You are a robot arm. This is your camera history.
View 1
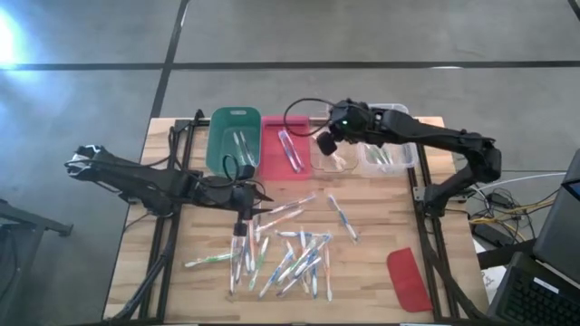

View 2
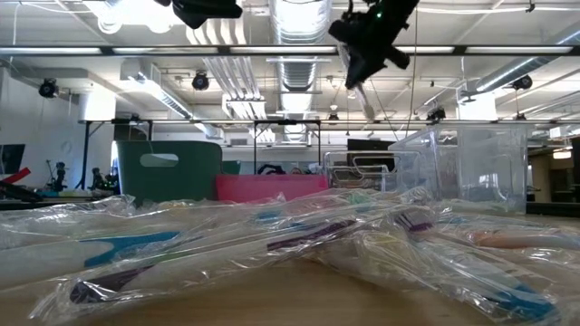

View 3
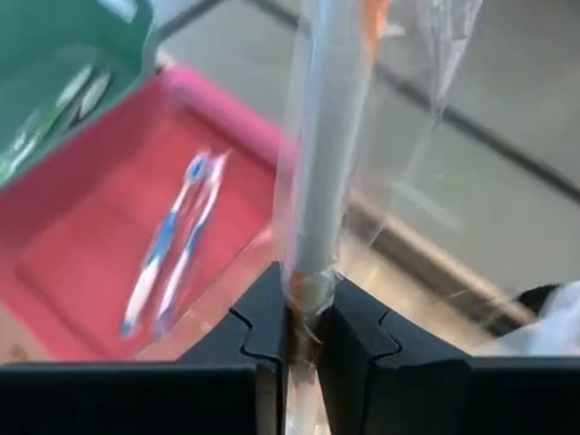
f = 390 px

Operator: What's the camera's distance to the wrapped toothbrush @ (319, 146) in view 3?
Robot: approximately 0.08 m
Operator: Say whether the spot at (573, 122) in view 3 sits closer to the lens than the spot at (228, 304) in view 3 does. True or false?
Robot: false
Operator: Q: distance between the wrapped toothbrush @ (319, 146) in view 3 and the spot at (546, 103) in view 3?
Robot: approximately 2.02 m
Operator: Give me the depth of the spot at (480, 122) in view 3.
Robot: approximately 1.63 m
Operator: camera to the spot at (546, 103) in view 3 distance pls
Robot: approximately 1.72 m
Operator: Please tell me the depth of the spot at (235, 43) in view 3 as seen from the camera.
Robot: approximately 1.66 m
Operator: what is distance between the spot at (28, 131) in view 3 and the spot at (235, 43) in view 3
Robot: approximately 1.42 m
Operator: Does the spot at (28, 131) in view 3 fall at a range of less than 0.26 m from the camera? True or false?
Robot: false
